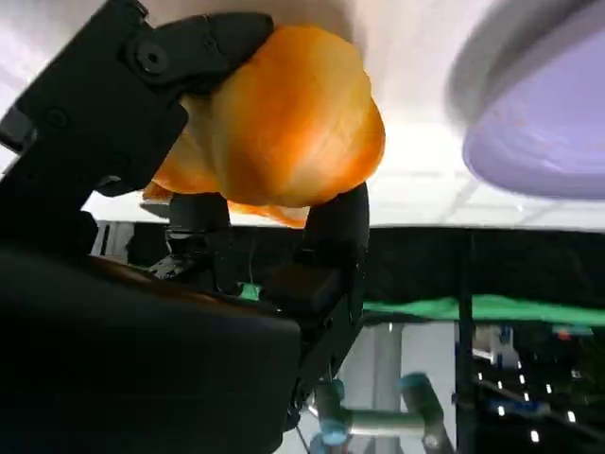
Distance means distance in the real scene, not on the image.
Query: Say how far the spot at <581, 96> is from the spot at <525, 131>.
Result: It comes to 2.8 cm.
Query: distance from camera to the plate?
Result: The depth is 16.2 cm.
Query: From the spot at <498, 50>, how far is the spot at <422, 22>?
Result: It's about 3.4 cm.
